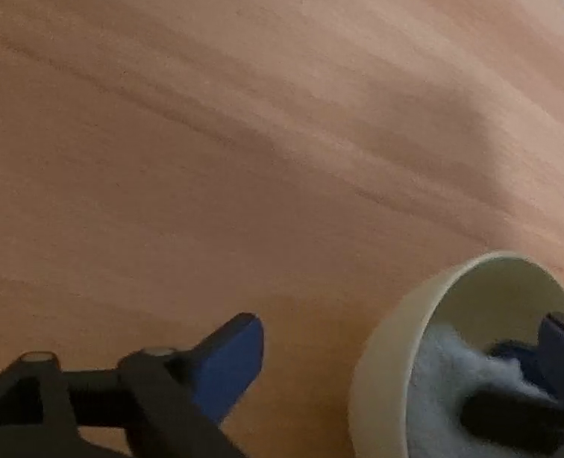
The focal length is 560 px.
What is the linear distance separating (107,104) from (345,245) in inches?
4.65

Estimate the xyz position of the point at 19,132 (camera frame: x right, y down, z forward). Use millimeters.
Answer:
(-94, -31, 183)

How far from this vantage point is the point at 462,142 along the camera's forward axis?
0.302 m

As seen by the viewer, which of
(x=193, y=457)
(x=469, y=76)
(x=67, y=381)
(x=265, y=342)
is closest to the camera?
(x=193, y=457)

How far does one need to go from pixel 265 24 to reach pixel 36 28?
10.4 cm

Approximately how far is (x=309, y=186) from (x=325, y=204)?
1.1 centimetres

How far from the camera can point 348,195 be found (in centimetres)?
25.5

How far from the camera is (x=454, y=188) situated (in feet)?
0.961

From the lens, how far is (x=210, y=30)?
0.229 m

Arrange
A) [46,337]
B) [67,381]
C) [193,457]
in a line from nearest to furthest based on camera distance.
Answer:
1. [193,457]
2. [67,381]
3. [46,337]

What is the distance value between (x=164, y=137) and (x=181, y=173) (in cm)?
1.5

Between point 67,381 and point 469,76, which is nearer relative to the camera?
point 67,381

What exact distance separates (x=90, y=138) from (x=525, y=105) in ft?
0.908

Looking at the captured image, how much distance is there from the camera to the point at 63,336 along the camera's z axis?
18.2cm

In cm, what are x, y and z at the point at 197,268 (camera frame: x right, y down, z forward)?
(-3.2, 1.5, 21.2)

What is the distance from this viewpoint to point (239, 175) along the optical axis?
22.8 centimetres

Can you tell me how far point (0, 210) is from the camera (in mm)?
177

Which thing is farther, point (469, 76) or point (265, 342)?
point (469, 76)

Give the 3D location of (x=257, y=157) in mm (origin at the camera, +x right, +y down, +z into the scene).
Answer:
(-11, -29, 233)

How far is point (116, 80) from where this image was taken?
0.205m

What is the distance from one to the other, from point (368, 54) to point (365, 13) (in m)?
0.025

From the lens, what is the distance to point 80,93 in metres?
0.197
